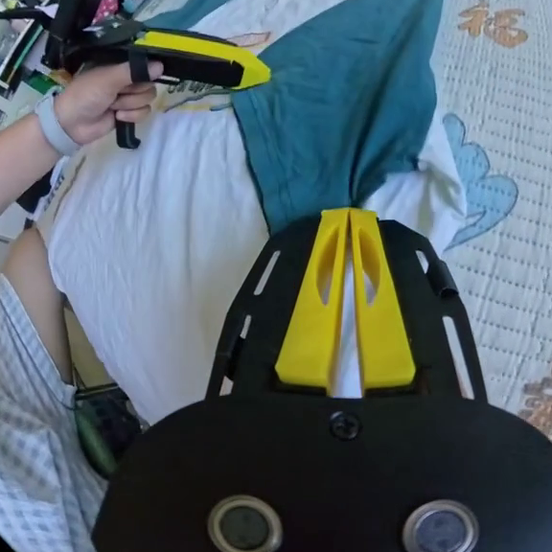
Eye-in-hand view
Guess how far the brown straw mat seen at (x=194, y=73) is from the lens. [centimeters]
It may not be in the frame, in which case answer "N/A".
N/A
Locate a teal sleeve and estimate the distance from the camera (centimeters). It may not be in the frame, in which case answer "N/A".
(x=350, y=78), 17.0 centimeters
